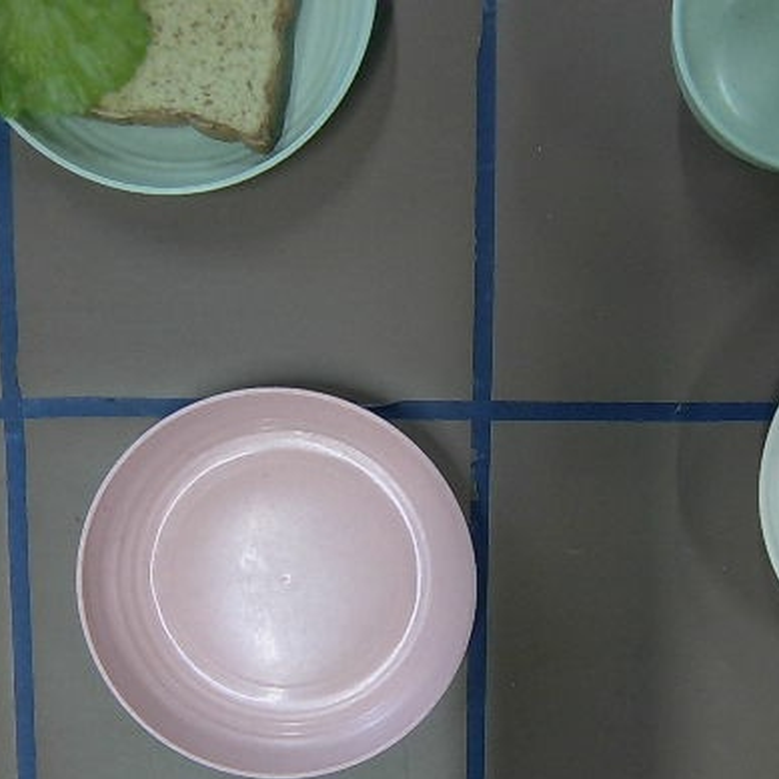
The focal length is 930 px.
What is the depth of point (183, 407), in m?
0.487
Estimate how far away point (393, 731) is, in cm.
48.6
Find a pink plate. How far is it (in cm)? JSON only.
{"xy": [277, 559], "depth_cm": 49.4}
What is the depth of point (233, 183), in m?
0.450
